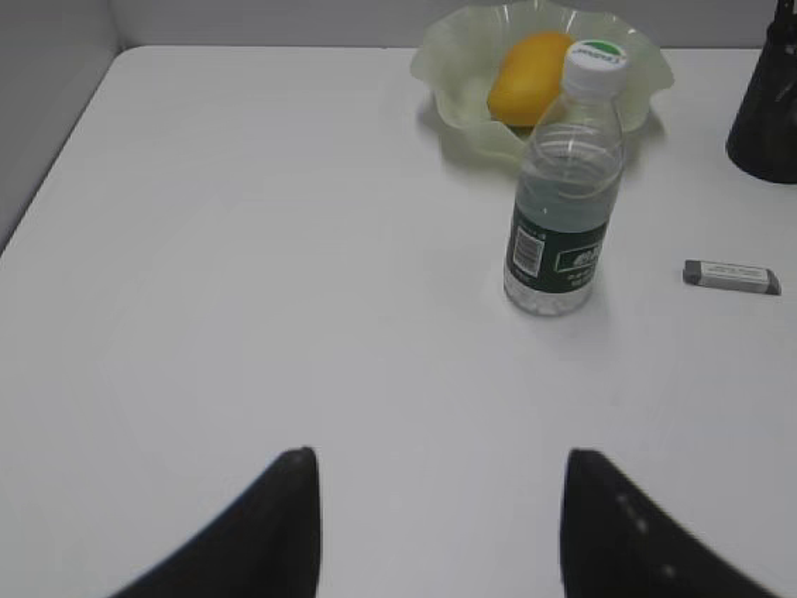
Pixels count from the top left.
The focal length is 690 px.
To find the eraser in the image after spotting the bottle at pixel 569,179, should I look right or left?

right

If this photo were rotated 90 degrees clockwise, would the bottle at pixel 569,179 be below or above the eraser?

above

